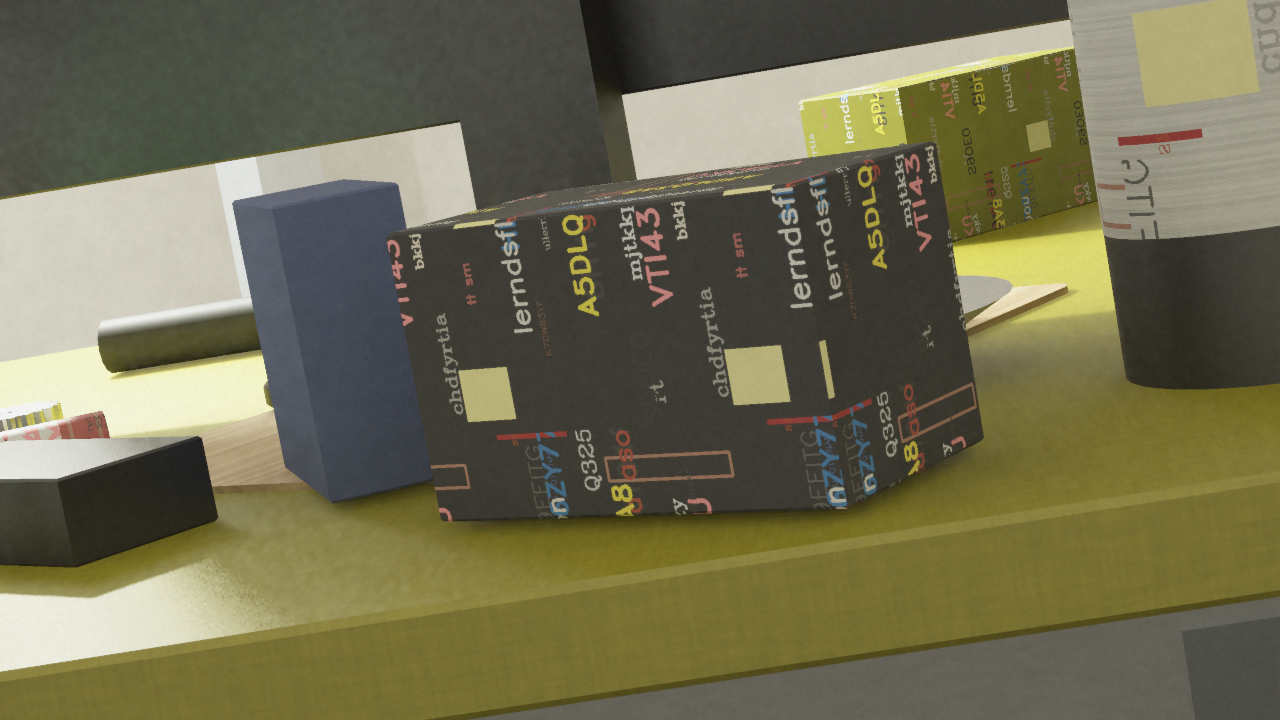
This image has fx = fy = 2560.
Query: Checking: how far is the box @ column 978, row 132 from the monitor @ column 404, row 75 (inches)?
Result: 10.7
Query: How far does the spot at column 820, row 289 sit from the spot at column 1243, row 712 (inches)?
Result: 86.6
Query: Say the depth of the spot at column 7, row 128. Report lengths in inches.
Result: 40.9
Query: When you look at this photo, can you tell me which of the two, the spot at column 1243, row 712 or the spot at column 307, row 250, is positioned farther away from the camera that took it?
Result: spot at column 1243, row 712
